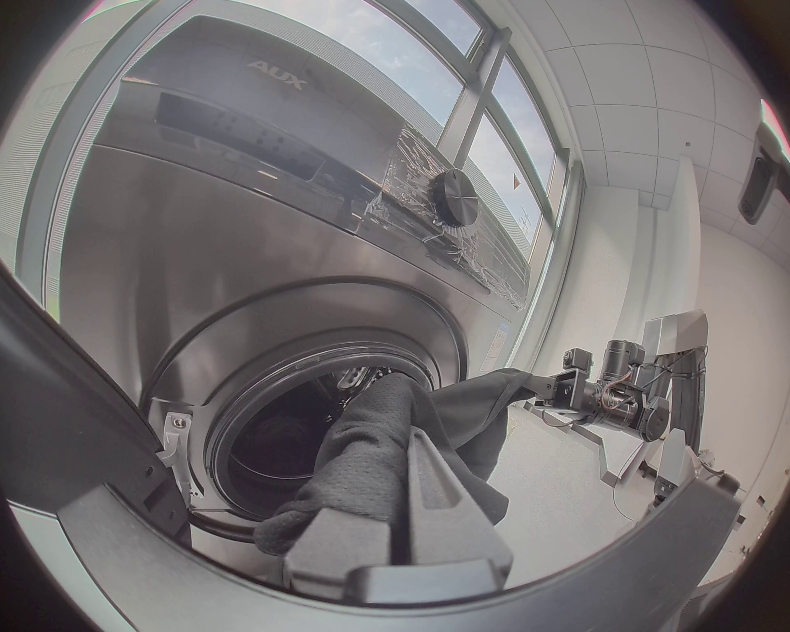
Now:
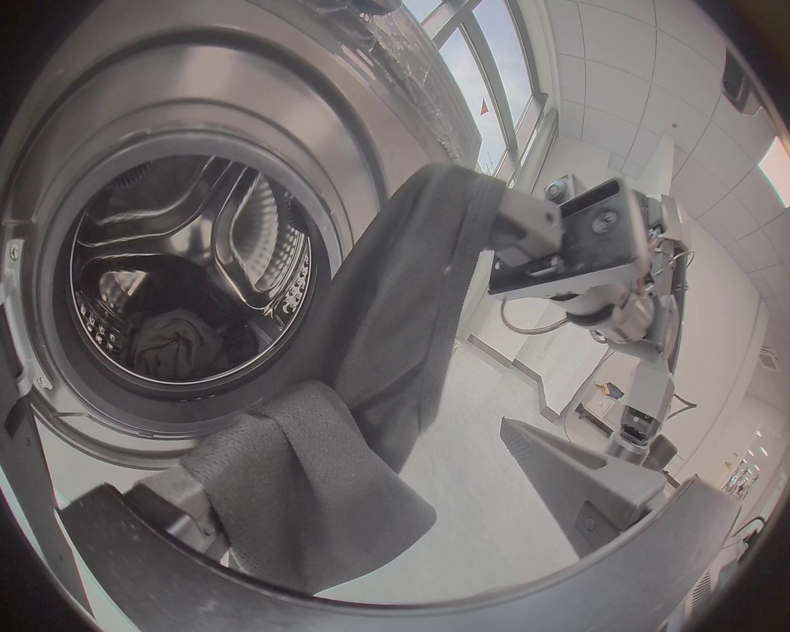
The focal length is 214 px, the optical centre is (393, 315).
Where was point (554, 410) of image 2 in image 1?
[614, 474]
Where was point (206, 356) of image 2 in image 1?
[309, 452]
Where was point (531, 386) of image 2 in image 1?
[592, 450]
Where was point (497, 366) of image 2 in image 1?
[556, 434]
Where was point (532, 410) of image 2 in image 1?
[592, 477]
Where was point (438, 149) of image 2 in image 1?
[498, 301]
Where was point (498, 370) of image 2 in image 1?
[556, 438]
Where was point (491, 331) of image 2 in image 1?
hidden
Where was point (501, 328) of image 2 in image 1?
hidden
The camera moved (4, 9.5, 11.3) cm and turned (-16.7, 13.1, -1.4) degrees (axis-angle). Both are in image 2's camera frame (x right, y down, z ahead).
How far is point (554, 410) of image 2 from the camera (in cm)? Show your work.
Same point in image 1: (614, 474)
Lens distortion: too large to triangulate
Estimated depth ~ 140.6 cm
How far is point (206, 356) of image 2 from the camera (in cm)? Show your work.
Same point in image 1: (309, 452)
Lens distortion: too large to triangulate
Estimated depth ~ 27.7 cm
